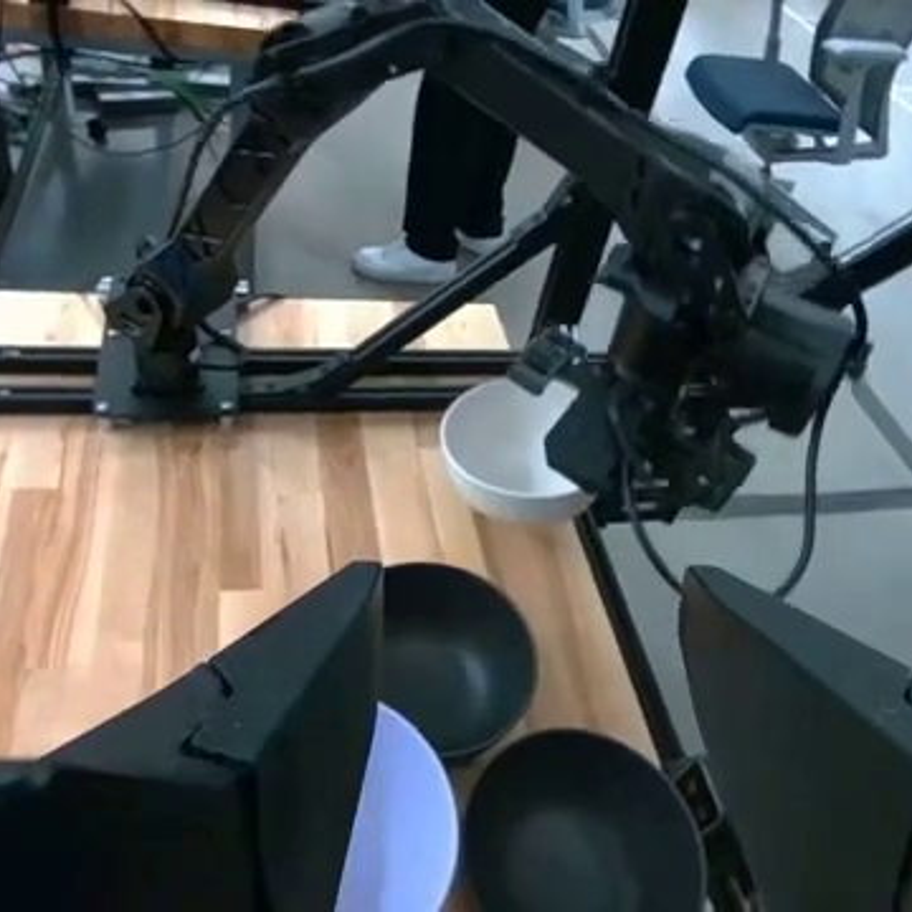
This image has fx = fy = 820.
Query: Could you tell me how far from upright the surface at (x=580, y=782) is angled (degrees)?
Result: 39 deg
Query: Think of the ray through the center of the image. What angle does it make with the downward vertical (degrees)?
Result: 45 deg
